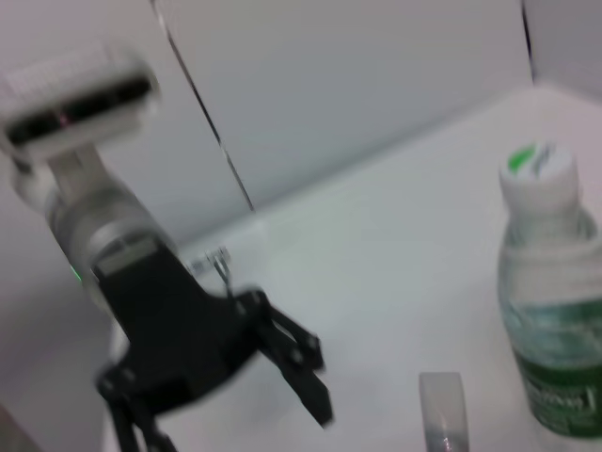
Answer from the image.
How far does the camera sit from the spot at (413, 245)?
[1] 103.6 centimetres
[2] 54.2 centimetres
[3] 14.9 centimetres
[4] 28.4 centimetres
2

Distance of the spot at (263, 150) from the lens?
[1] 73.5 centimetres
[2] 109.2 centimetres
1

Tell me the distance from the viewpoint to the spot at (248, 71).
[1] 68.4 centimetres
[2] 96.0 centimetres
1

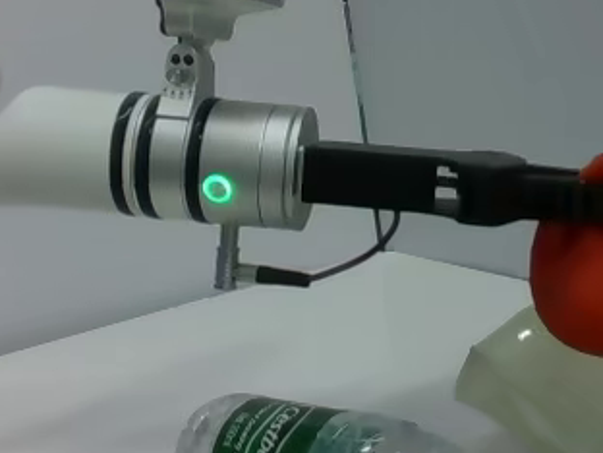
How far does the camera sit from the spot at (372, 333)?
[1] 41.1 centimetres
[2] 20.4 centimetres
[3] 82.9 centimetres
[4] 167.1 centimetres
3

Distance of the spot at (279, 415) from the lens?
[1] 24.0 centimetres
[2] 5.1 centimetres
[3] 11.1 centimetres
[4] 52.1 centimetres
4

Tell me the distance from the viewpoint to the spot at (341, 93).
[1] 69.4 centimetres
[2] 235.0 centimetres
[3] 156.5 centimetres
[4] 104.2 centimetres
4

